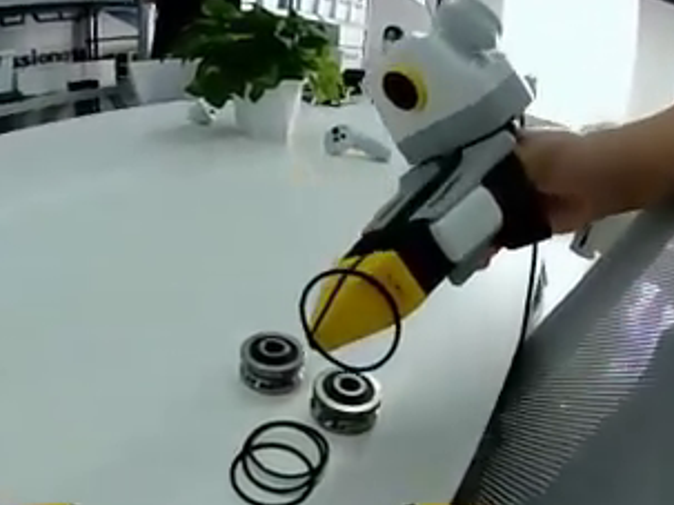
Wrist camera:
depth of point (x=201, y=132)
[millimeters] Around 962 mm.
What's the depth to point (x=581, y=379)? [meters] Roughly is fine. About 0.28 m.
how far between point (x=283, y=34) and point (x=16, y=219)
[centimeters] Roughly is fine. Close to 63 cm.
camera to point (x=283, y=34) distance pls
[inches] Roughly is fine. Point (x=283, y=34) sits about 34 in away.
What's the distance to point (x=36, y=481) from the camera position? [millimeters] Its depth is about 183 mm.
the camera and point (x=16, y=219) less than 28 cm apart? no
